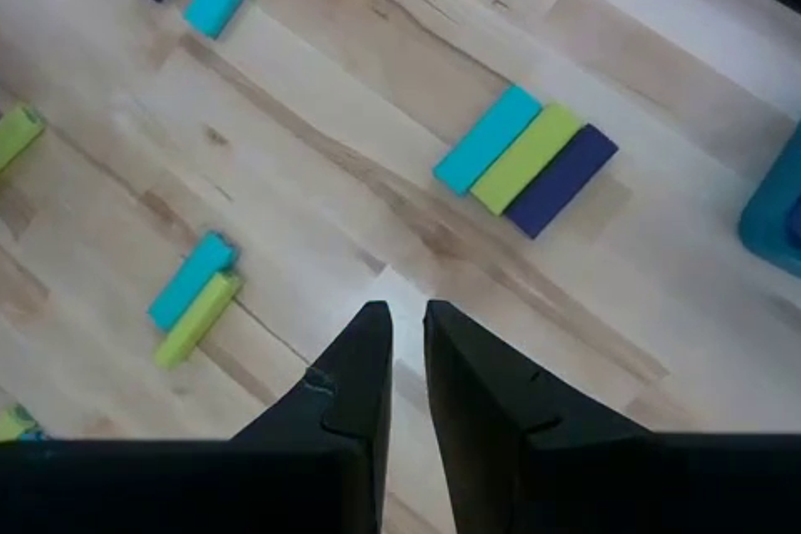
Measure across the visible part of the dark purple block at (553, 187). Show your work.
Actual size ≈ 7.5 cm
Edge pixels: (517, 226), (603, 135)
Size in the image = √((603 − 517)² + (226 − 135)²) = 125 px
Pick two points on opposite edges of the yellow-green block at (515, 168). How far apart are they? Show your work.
Actual size ≈ 7.5 cm
Edge pixels: (484, 203), (568, 112)
Size in the image = √((568 − 484)² + (203 − 112)²) = 124 px
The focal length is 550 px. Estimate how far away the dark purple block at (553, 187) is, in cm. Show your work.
Depth = focal length × actual size / size in the image = 550 × 7.5 / 125 = 33.0 cm
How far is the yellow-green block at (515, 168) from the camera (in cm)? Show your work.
Depth = focal length × actual size / size in the image = 550 × 7.5 / 124 = 33.3 cm
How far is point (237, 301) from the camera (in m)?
0.386
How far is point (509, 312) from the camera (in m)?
0.350
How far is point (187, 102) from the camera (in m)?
0.396
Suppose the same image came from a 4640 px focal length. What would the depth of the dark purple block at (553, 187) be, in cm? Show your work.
Depth = focal length × actual size / size in the image = 4640 × 7.5 / 125 = 278.4 cm
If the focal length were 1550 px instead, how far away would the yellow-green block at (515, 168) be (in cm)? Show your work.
Depth = focal length × actual size / size in the image = 1550 × 7.5 / 124 = 93.8 cm
